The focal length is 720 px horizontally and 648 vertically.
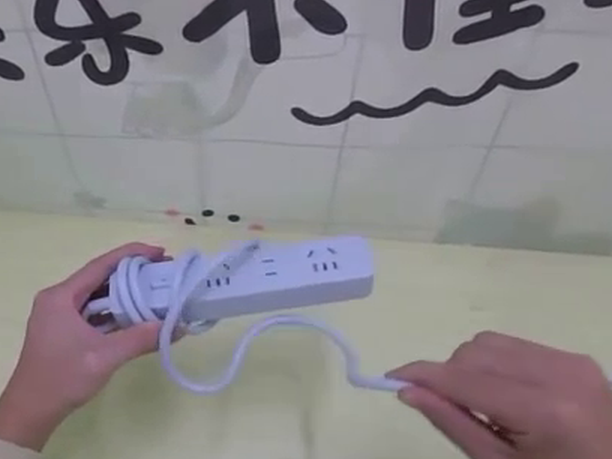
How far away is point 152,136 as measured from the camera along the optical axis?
61.2 centimetres

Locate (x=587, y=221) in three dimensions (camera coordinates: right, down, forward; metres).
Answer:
(0.245, -0.006, 0.692)

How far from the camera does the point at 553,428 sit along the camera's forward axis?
0.337 meters

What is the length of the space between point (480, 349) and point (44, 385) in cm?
25.9

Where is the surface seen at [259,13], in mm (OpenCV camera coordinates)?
(-34, -163, 504)

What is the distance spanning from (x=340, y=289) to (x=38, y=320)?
0.200 m

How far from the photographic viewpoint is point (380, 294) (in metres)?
0.687

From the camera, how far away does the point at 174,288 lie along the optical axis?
45.5 centimetres

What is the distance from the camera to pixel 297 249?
49.3 cm

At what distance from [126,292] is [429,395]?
0.669 feet

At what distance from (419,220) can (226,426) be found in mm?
278

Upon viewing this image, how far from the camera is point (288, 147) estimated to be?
2.056ft

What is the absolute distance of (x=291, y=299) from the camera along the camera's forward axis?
1.569 feet

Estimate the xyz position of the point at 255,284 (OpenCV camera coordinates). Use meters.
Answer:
(-0.034, 0.040, 0.469)

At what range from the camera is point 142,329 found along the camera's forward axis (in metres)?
0.445

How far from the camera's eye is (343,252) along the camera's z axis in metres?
0.488
